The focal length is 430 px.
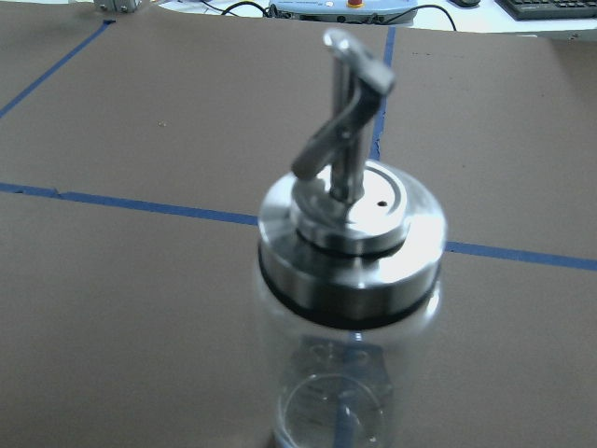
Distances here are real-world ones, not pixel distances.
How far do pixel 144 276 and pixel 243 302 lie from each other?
0.249ft

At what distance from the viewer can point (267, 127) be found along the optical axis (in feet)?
1.42

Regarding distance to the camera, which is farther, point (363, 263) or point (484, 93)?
point (484, 93)

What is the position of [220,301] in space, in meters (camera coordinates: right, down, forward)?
(-0.053, 0.054, 0.291)

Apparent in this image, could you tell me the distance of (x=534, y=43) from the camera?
56.3cm

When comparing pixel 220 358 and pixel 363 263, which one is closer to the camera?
pixel 363 263

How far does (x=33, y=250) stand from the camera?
323mm

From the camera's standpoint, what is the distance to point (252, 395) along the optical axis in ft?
0.81

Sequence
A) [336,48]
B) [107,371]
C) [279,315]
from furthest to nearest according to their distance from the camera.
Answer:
1. [107,371]
2. [279,315]
3. [336,48]

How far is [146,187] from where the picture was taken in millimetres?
373

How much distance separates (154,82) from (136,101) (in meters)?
0.04

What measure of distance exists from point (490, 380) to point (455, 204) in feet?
0.49

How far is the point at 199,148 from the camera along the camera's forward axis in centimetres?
40.9

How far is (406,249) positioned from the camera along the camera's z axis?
111 mm

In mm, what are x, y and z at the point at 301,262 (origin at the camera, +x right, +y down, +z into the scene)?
(1, 10, 110)

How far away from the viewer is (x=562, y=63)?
52.5 centimetres

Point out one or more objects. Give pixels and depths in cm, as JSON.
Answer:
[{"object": "bottle", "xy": [350, 281], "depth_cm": 10.6}]

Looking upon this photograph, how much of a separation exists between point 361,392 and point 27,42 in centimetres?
65.2
